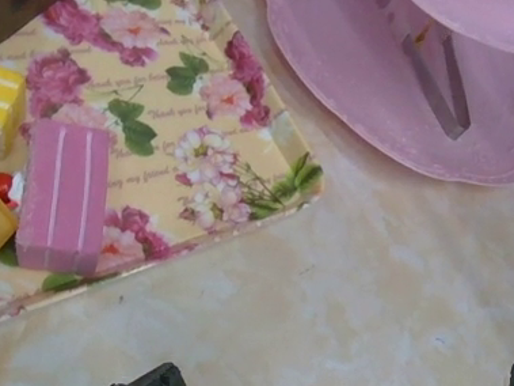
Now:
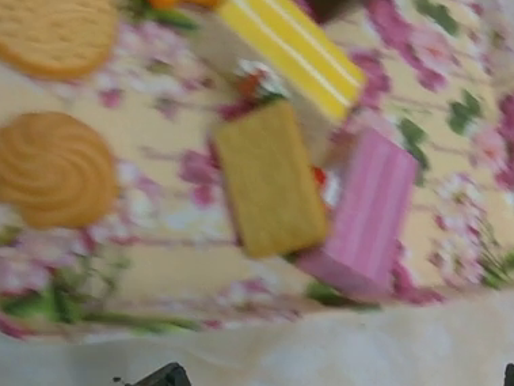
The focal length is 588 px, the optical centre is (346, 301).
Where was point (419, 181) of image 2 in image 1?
[146, 150]
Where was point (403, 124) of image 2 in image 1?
[112, 105]
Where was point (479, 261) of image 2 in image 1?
[243, 201]
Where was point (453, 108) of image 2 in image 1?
[170, 73]
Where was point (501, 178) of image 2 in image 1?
[248, 119]
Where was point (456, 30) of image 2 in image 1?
[156, 3]
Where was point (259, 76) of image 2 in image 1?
out of view
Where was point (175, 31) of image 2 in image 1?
out of view
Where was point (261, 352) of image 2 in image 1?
[9, 355]
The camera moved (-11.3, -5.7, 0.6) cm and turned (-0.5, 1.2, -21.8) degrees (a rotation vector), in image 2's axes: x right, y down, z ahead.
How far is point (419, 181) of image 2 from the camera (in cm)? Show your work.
Match in image 1: (146, 150)
Lens distortion: small
Without the rotation = (146, 150) rotated by (0.5, -1.2, 21.8) degrees = (204, 77)
Shift in x = 204 - 419 = -215 px
Pixels from centre = 204 - 346 = -142 px
Depth = (focal length · move right - pixels from centre · move ahead) / shift = (588 · (-11.3) - (-142) · 0.6) / (-215) = (-6644.4 - (-85.2)) / (-215) = -6559.2 / (-215) = 30.5 cm
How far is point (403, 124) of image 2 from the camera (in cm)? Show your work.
Match in image 1: (112, 105)
Lens distortion: small
Without the rotation = (112, 105) rotated by (0.5, -1.2, 21.8) degrees = (189, 22)
Shift in x = 189 - 403 = -214 px
Pixels from centre = 189 - 346 = -157 px
Depth = (focal length · move right - pixels from centre · move ahead) / shift = (588 · (-11.3) - (-157) · 0.6) / (-214) = (-6644.4 - (-94.2)) / (-214) = -6550.2 / (-214) = 30.6 cm
